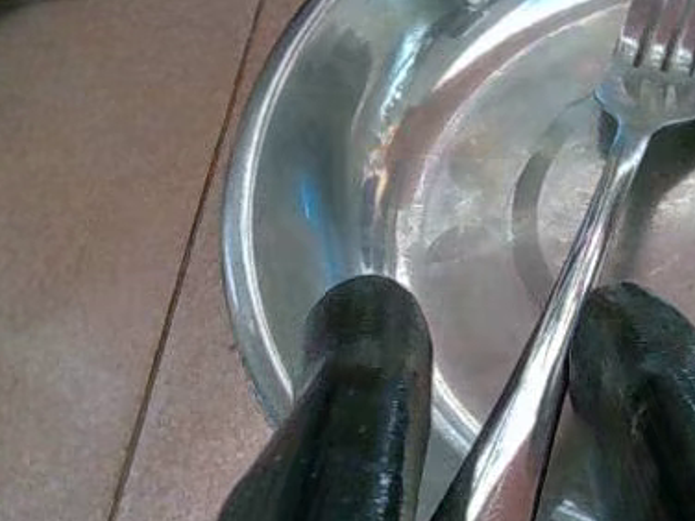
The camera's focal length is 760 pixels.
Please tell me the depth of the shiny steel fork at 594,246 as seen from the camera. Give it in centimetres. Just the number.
13.0
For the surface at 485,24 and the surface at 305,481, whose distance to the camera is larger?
surface at 485,24
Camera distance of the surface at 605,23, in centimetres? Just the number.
17.1
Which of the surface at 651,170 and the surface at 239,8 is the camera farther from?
surface at 239,8
